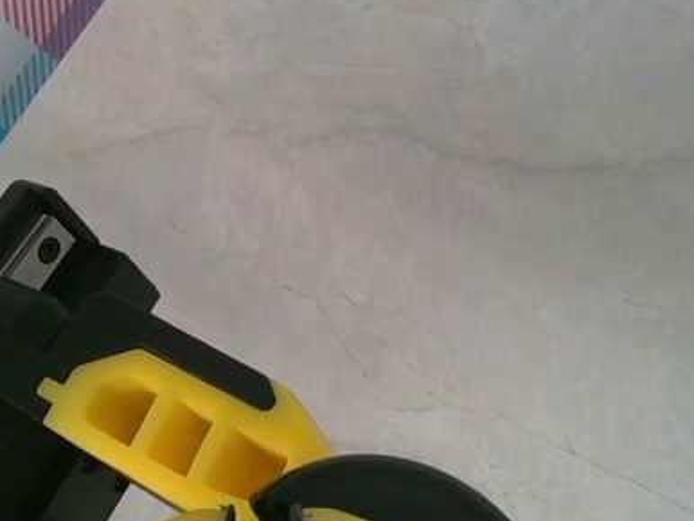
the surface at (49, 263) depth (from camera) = 0.14 m
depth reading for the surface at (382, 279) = 0.43 m
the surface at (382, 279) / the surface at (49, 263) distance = 0.30 m
